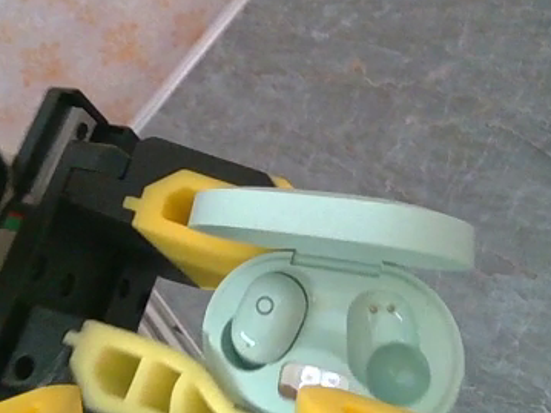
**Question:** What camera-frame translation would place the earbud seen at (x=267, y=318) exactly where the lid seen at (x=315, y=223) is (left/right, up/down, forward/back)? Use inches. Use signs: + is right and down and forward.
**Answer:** [0.2, -0.9, -1.1]

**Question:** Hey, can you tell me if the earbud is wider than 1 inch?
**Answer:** no

